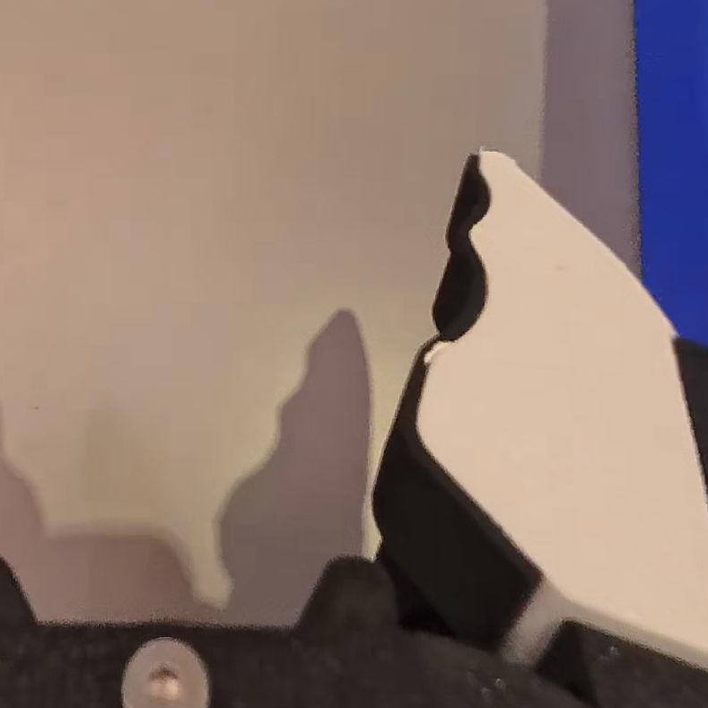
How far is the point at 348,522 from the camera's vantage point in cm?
22.0

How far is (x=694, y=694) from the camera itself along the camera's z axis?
6.8 centimetres

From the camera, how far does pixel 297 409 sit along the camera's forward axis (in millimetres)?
224

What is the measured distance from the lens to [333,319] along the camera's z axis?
230 millimetres

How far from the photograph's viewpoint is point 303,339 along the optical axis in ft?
0.75

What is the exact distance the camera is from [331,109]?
24.5 centimetres

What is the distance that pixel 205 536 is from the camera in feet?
0.70

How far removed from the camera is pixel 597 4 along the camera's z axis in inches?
10.43

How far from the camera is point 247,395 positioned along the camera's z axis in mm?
223
